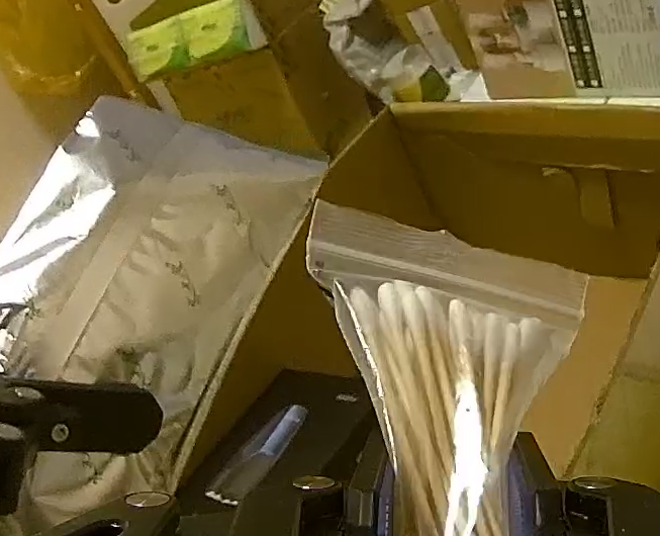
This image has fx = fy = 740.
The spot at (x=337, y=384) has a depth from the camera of 15 inches.
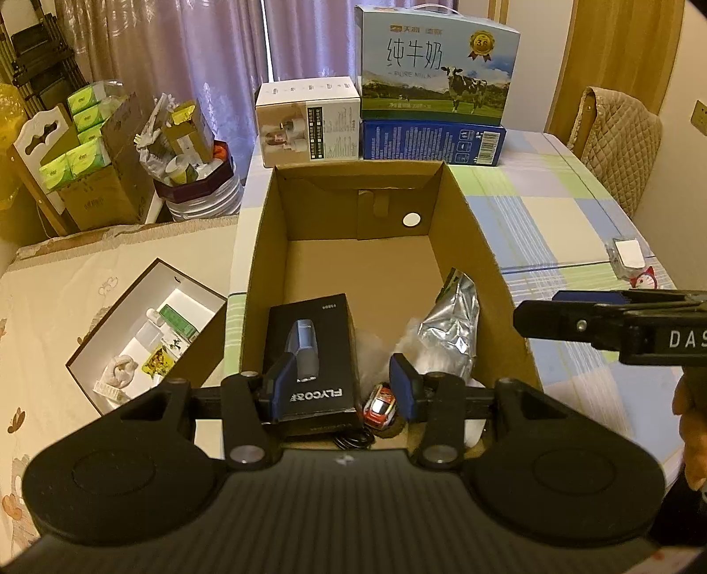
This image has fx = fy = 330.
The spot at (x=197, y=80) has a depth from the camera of 49 inches.
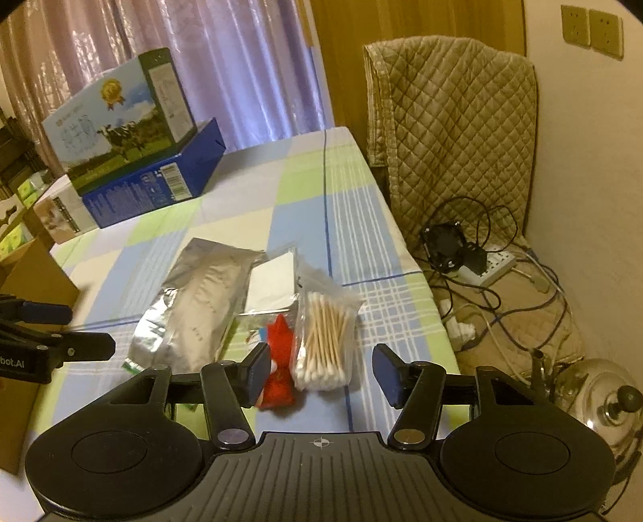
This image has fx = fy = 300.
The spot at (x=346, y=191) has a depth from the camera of 16 inches.
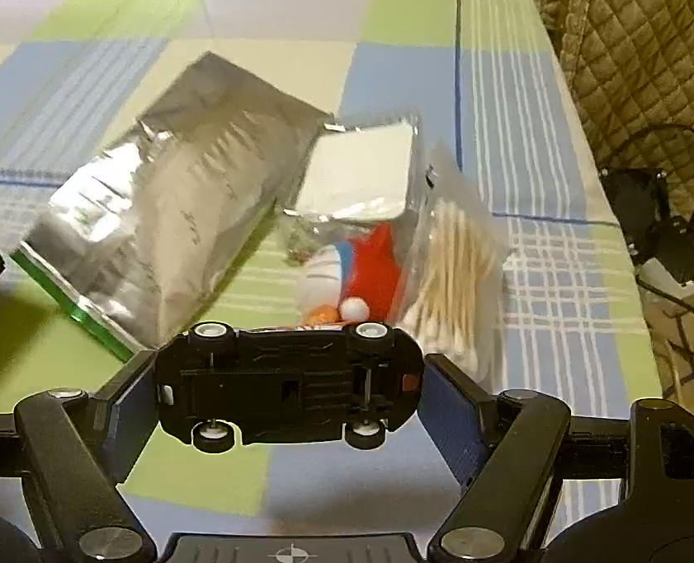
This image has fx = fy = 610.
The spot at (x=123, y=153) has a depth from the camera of 11 inches.
